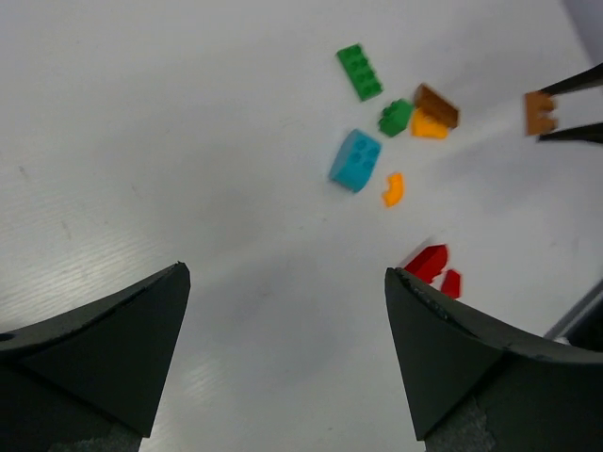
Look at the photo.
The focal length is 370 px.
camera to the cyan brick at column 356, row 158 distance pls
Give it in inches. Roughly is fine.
~15 in
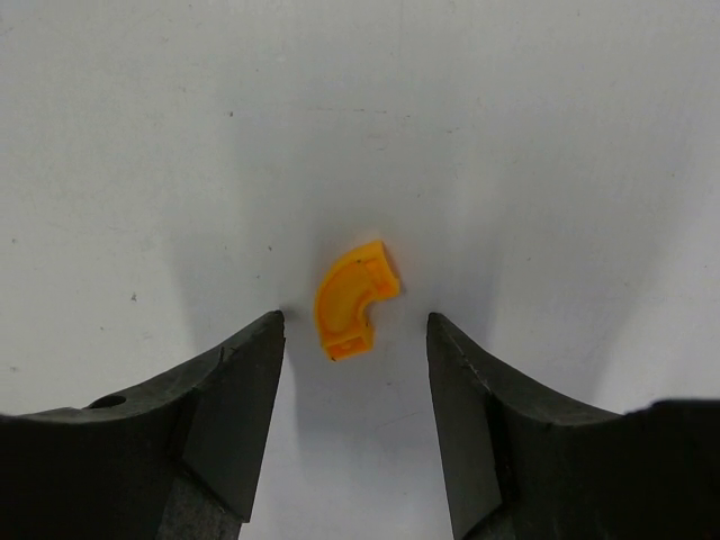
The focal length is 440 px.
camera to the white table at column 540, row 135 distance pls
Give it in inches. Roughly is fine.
~5 in
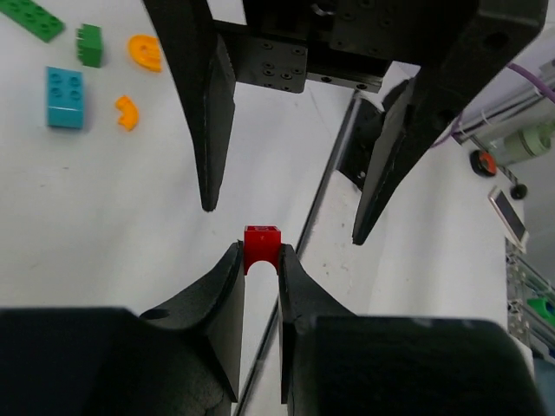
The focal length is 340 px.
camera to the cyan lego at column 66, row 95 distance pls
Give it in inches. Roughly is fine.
~13 in
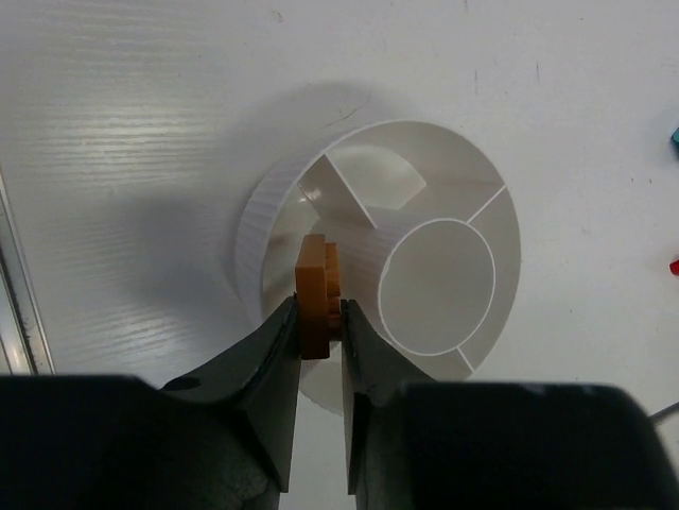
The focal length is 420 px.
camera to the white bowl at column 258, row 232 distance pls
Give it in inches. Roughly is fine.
~7 in
